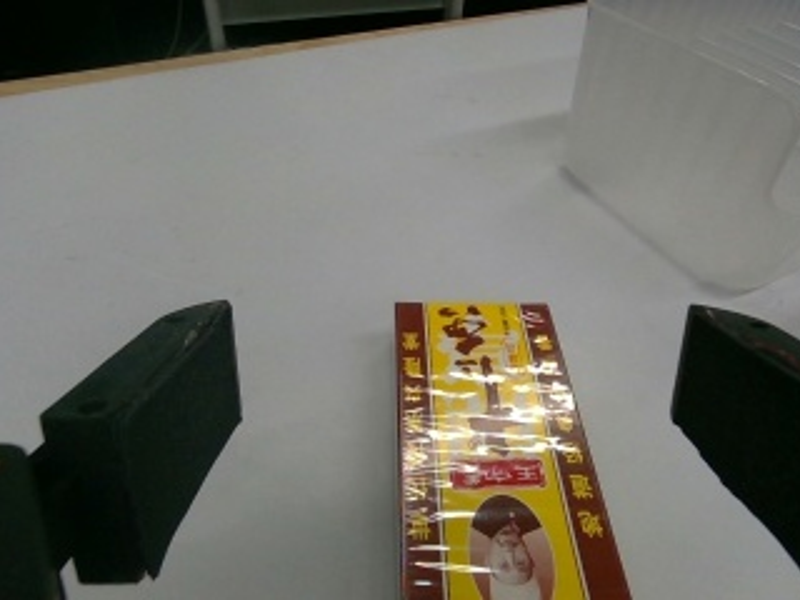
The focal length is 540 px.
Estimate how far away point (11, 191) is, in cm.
27.8
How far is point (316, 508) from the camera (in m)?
0.174
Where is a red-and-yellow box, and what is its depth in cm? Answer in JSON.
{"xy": [506, 526], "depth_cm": 14.3}
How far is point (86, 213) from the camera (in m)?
0.269
